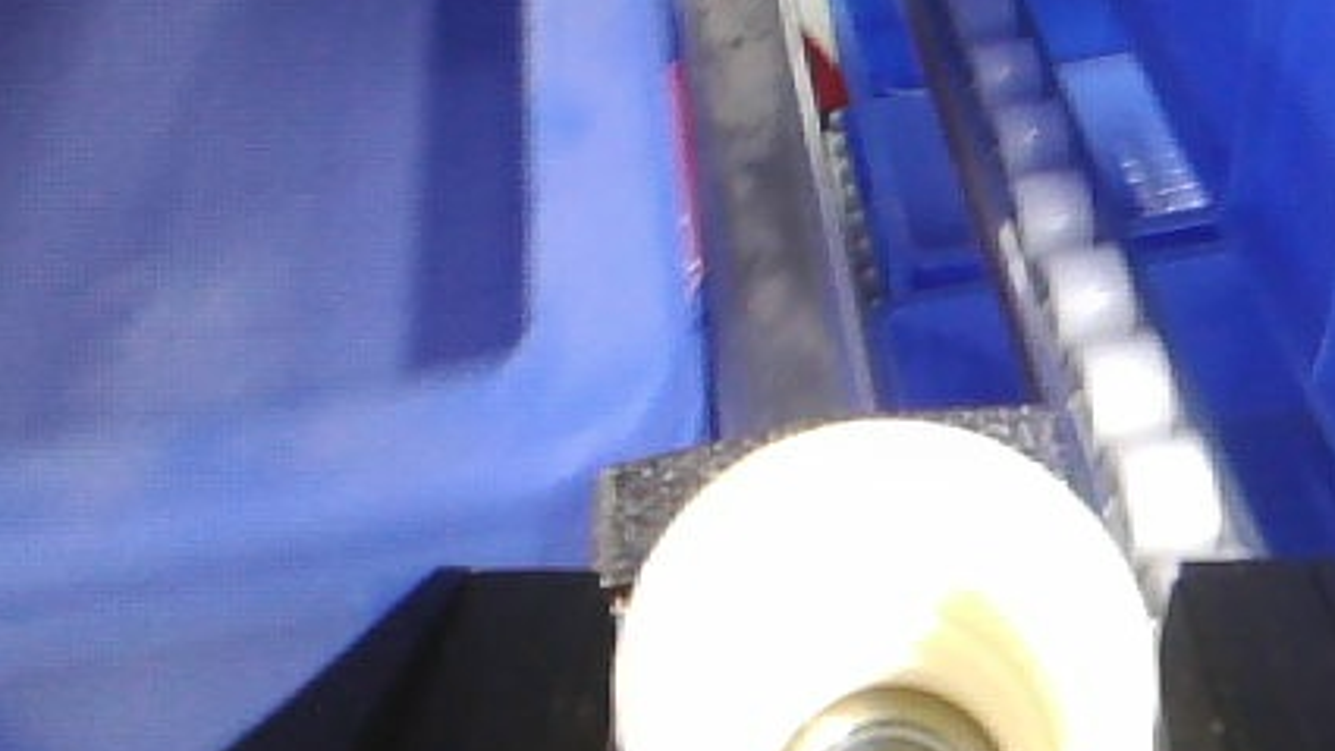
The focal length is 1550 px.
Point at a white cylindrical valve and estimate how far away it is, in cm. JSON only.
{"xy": [884, 554], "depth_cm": 10.1}
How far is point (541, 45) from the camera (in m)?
0.21
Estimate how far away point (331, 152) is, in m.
0.46
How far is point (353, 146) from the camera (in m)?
0.47
